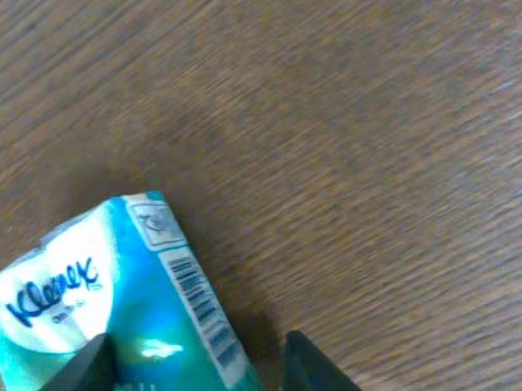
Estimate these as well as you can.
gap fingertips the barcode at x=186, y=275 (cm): 1.9
